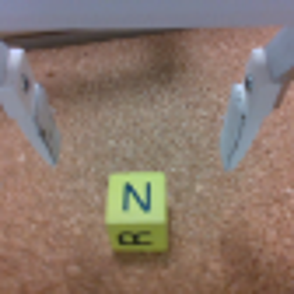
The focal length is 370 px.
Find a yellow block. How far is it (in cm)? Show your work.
Location: (138, 211)
Endpoints: (136, 173), (136, 250)
Apparent span = 250 - 173 = 77 px
Real span: about 4.5 cm
Distance = focal length * real span / apparent span = 370 * 4.5 / 77 = 21.6 cm
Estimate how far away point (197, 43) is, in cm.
36.5
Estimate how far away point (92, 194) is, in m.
0.25
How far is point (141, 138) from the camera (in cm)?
28.4
